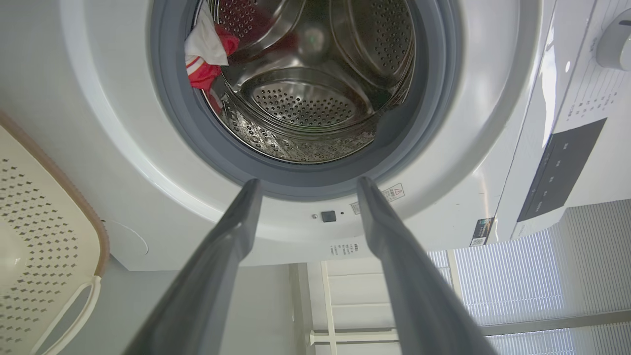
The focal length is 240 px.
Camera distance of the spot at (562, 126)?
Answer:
about 11.1 in
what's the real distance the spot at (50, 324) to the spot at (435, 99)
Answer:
about 21.7 in
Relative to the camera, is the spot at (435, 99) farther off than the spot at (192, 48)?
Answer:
no
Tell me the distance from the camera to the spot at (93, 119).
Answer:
about 11.6 in
